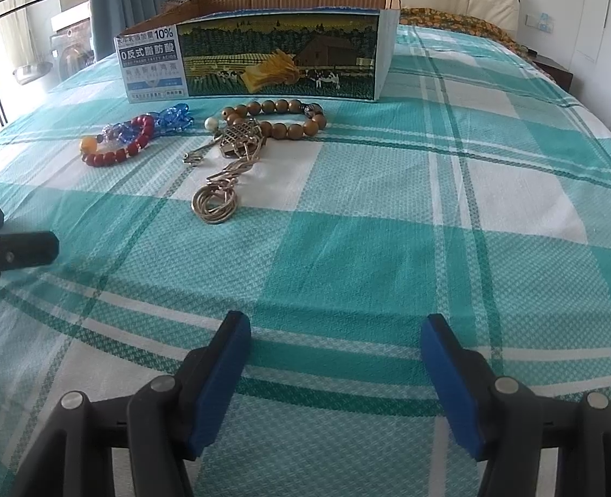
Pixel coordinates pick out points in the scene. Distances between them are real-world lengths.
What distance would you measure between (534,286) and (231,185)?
0.17 m

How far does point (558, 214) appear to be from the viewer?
0.536 feet

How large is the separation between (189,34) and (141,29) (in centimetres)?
12.7

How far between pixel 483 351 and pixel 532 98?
0.35 m

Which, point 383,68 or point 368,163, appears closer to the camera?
point 368,163

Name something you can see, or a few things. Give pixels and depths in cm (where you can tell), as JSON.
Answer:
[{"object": "open printed cardboard box", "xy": [253, 58], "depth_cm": 26.0}, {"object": "brown wooden bead bracelet", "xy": [286, 115]}, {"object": "red bead bracelet", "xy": [121, 151]}, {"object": "bedspread", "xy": [449, 235], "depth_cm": 15.7}, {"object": "blue plastic chain", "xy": [175, 118]}, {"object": "pendant", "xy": [232, 170], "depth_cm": 19.8}]

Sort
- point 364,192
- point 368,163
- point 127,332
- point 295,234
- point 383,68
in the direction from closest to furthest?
1. point 127,332
2. point 295,234
3. point 364,192
4. point 368,163
5. point 383,68

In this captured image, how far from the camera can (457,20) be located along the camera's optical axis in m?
1.63

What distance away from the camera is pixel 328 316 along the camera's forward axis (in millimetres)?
130

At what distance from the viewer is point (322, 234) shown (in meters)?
0.16

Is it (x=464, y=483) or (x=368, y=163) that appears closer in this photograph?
(x=464, y=483)

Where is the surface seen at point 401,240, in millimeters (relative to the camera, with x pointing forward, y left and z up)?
(156, -46, 4)

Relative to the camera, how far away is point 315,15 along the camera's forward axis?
22.0 cm

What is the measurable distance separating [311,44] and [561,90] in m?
0.36

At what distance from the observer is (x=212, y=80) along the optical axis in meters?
0.28

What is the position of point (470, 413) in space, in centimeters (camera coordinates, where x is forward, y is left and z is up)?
(6.5, -3.8, -4.0)

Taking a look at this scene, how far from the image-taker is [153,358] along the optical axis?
0.12 meters

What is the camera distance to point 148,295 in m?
0.14
